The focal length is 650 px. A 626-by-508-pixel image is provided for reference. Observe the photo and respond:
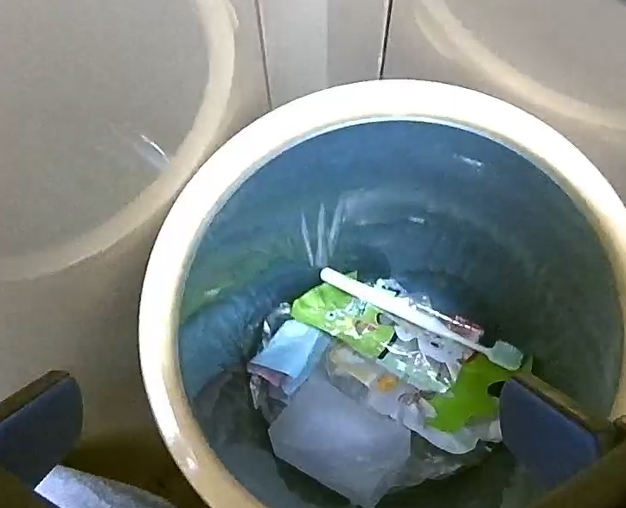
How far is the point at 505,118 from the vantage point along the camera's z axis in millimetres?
380

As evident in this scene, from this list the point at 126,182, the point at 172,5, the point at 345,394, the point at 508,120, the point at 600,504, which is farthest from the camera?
the point at 345,394

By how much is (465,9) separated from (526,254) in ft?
0.672

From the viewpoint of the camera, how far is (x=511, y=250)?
490mm

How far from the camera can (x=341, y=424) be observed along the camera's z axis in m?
0.490

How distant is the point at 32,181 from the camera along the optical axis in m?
0.239

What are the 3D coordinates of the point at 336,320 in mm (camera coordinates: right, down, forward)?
(20, 56, 539)

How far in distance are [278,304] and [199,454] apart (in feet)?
0.886

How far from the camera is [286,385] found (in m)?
0.523

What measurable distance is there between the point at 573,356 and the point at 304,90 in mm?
278

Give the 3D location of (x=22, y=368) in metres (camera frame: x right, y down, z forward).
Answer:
(-0.149, 0.060, 0.305)

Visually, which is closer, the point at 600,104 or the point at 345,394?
the point at 600,104

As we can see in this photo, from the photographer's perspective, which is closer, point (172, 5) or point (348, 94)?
point (172, 5)

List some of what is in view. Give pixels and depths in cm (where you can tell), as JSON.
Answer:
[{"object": "green wrapper", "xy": [469, 399], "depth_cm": 50.8}, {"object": "white stick", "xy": [404, 308], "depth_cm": 56.4}, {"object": "clear plastic tub", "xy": [335, 441]}]

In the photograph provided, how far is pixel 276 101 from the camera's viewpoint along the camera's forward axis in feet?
1.413

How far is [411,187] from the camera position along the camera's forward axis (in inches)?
19.03

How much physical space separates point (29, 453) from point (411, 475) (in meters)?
0.412

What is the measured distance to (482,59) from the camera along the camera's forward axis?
1.235 feet
